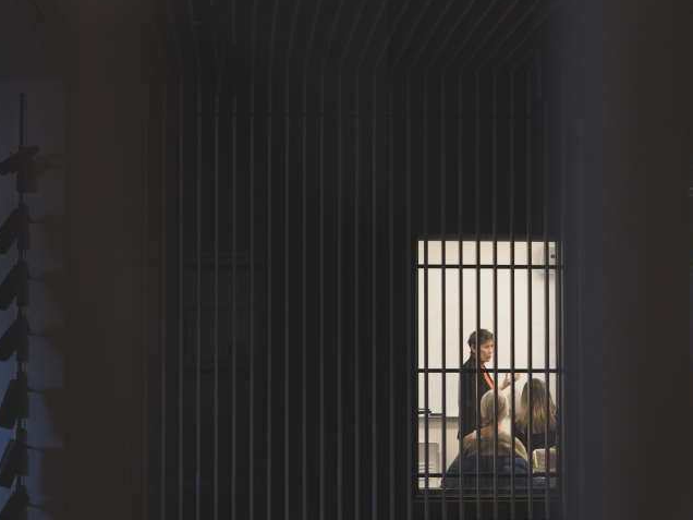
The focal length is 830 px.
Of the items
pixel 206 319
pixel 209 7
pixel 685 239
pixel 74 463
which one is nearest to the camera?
pixel 74 463

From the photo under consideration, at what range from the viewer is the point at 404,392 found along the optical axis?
423 centimetres

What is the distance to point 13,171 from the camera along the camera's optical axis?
3826 mm

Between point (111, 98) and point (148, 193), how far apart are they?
0.07 m

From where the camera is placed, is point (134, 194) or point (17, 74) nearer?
point (134, 194)

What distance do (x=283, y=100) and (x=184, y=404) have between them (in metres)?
1.62

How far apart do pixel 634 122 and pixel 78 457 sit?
0.37m

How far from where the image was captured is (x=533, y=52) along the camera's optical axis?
4.05 m

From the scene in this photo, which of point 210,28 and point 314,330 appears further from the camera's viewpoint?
point 314,330

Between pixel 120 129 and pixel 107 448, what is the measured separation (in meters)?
0.17

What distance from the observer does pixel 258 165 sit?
4.27 m

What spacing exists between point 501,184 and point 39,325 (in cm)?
241

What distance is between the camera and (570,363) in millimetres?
737

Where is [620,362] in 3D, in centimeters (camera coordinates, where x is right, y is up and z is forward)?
(16, -6, 49)

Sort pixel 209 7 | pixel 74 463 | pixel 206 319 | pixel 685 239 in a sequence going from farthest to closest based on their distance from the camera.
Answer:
pixel 206 319
pixel 209 7
pixel 685 239
pixel 74 463

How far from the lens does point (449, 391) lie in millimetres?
4245

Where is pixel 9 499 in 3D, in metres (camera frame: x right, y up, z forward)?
(-1.48, -1.06, 3.61)

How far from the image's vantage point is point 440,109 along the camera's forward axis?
14.2 ft

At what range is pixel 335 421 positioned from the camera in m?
4.21

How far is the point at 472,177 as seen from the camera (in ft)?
14.4

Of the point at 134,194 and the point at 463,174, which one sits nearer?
the point at 134,194

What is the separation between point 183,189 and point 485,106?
163cm

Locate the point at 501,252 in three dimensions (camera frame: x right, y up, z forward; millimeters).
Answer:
(829, 38, 4408)
